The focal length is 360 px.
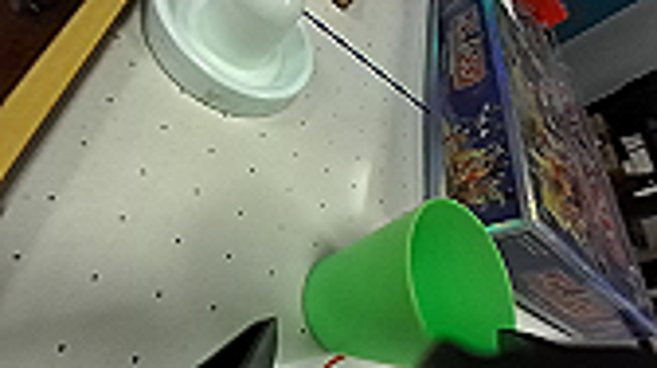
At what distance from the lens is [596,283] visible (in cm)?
27.3

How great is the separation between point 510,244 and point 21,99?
273 mm

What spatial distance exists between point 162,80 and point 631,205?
190.0 cm

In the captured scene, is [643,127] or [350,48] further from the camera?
[643,127]

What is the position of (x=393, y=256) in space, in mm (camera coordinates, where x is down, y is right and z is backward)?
(28, 25, -140)

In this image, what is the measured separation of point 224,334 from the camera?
164 mm

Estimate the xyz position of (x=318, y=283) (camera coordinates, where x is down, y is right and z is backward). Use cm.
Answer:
(5.2, -0.5, -18.5)

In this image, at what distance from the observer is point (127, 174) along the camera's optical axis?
16.1 centimetres

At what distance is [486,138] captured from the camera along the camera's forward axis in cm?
27.8

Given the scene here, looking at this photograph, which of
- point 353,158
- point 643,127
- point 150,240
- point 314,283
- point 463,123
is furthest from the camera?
point 643,127

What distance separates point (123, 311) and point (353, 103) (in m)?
0.212

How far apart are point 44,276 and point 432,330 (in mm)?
177

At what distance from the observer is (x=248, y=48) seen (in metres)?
0.202

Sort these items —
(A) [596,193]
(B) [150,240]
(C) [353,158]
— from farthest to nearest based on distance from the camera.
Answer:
1. (A) [596,193]
2. (C) [353,158]
3. (B) [150,240]

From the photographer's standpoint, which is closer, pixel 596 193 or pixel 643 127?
pixel 596 193

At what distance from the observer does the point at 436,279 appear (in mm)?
199

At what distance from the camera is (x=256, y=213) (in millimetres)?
196

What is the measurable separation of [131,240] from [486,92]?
28.5 cm

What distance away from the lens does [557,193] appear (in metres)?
0.278

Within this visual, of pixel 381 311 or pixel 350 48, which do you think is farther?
pixel 350 48

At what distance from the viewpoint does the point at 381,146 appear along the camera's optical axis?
29.0 centimetres

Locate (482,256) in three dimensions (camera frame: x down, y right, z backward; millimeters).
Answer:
(37, 78, -180)

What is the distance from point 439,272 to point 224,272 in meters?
0.115
